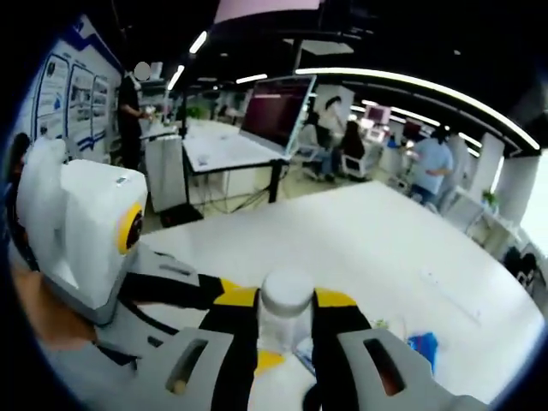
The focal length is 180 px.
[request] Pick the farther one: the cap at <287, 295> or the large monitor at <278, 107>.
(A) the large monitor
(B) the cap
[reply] A
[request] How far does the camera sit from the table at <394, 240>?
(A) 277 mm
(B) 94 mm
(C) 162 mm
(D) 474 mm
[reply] D
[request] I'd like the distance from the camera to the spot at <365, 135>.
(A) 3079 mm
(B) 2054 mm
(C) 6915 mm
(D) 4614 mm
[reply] A
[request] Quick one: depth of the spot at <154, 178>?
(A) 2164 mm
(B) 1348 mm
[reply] B
